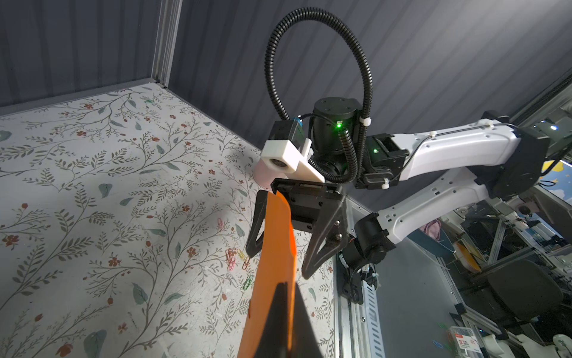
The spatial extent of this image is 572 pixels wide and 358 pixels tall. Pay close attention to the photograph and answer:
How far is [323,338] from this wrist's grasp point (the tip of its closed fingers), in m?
0.377

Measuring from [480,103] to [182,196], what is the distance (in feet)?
2.694

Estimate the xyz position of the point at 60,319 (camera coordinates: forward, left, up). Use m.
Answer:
(0.235, 0.265, -0.155)

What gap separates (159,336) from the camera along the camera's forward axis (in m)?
0.269

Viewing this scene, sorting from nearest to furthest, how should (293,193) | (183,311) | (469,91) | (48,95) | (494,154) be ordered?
(293,193) → (183,311) → (494,154) → (48,95) → (469,91)

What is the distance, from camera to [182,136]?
0.548 meters

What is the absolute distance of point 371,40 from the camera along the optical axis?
546mm

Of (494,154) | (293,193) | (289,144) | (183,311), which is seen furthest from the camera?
(494,154)

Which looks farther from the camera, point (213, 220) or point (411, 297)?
point (411, 297)

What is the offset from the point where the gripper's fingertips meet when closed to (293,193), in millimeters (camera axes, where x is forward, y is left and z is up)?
(164, -9, 33)

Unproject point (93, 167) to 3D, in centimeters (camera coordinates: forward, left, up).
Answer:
(36.9, 35.5, 1.9)

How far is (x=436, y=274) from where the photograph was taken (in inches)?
29.79

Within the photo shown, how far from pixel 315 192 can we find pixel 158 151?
1.352 feet

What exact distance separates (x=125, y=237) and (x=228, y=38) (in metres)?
0.574

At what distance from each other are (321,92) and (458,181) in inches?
16.60

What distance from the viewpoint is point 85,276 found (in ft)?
0.884

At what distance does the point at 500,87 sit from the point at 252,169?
71.6cm

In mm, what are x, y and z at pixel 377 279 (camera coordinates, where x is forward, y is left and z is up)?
(565, -257, -265)

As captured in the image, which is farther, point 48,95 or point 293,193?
point 48,95

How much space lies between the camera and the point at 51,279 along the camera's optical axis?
9.93 inches

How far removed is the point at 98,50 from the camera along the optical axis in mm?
482

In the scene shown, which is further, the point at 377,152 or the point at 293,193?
the point at 377,152

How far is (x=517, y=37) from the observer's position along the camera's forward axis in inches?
19.22

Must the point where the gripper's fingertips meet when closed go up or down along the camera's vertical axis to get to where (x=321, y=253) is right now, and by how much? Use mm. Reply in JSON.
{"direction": "down", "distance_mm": 28}

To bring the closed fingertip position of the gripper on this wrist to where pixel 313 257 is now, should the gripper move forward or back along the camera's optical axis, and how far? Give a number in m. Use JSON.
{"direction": "forward", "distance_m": 0.115}

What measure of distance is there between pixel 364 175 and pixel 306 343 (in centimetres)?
27.9

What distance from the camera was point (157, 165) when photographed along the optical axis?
44.4 cm
